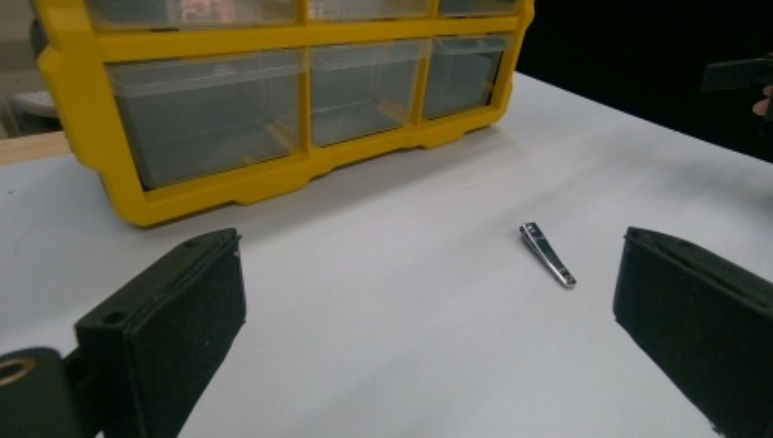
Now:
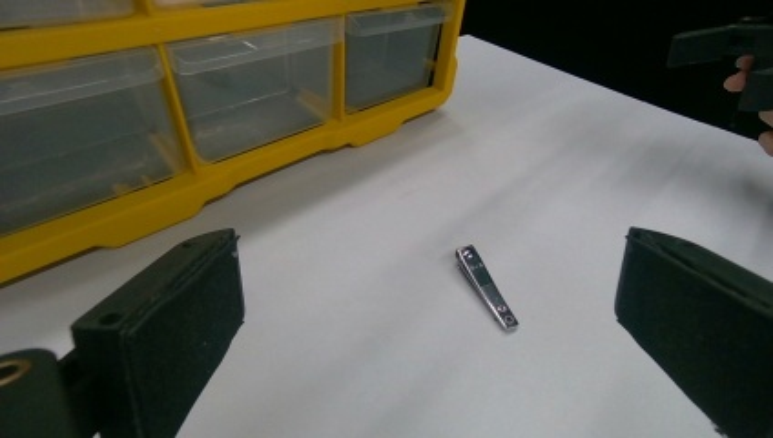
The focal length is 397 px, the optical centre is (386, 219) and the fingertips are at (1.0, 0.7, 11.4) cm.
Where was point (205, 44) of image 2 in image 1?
[333, 50]
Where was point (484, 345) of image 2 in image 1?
[544, 299]
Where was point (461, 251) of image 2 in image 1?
[526, 226]
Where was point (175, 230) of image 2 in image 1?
[289, 198]
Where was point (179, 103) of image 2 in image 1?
[309, 92]
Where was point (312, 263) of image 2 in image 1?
[398, 230]
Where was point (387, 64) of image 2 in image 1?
[452, 85]
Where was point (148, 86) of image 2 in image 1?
[288, 78]
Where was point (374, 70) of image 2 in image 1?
[444, 88]
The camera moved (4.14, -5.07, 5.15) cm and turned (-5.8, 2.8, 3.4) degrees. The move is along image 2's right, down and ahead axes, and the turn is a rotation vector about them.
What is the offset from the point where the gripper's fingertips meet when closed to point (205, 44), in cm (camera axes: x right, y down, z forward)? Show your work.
Same point in image 1: (333, 50)
Lens distortion: small
Without the rotation = (333, 50) rotated by (5.8, -2.8, -3.4) degrees = (298, 3)
Shift in x = 298 - 205 = 93 px
Pixels from centre = 298 - 386 = -88 px
Depth = (focal length × move right - pixels from centre × move ahead) / shift = (397 × 4.14 - (-88) × 5.15) / 93 = (1643.58 - (-453.2)) / 93 = 2096.78 / 93 = 22.5 cm
Right of the camera ≈ -10.4 cm
Down from the camera ≈ -10.0 cm
Offset = (right, down, depth) - fingertips = (-10.4, -10.0, 22.5) - (1.0, 0.7, 11.4) = (-11.4, -10.7, 11.1) cm
Is that point where the fingertips would close? no
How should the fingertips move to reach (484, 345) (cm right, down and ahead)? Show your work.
Same point in image 1: (544, 299)
Lens distortion: small
Without the rotation = (544, 299) rotated by (5.8, -2.8, -3.4) degrees = (523, 248)
Shift in y = 248 - 345 = -97 px
Pixels from centre = 248 - 219 = 29 px
Depth = (focal length × move down - pixels from centre × move ahead) / shift = (397 × (-5.07) - 29 × 5.15) / (-97) = (-2012.79 - 149.35) / (-97) = -2162.14 / (-97) = 22.3 cm
Right of the camera = (x - centre x) × depth / focal length = (484 - 386) × 22.3 / 397 = 5.5 cm
Down from the camera = (y - centre y) × depth / focal length = (345 - 219) × 22.3 / 397 = 7.1 cm
Offset = (right, down, depth) - fingertips = (5.5, 7.1, 22.3) - (1.0, 0.7, 11.4) = (4.5, 6.4, 10.9) cm
Is that point where the fingertips would close? no
